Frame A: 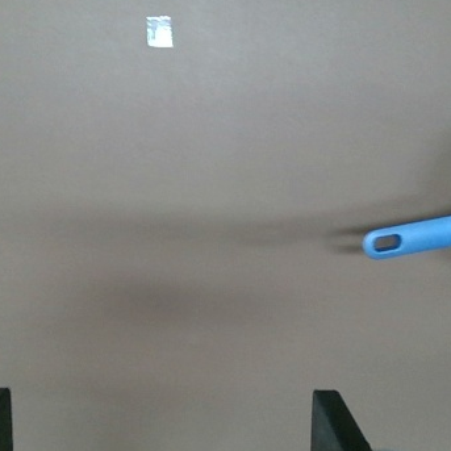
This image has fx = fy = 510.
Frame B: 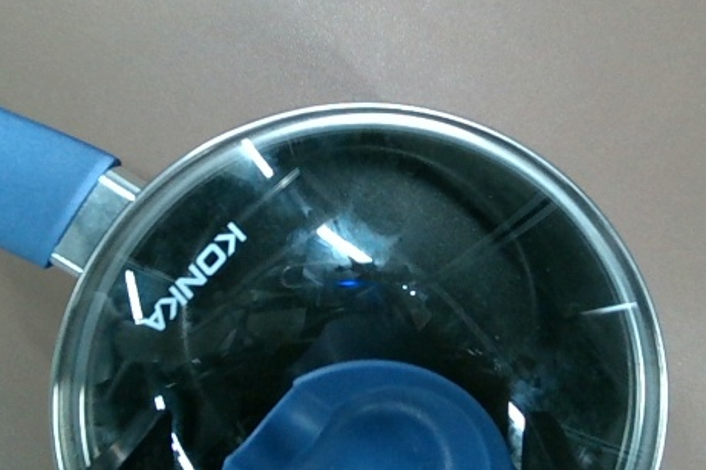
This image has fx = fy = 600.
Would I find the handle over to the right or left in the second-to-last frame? Right
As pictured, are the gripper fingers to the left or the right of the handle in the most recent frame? Right
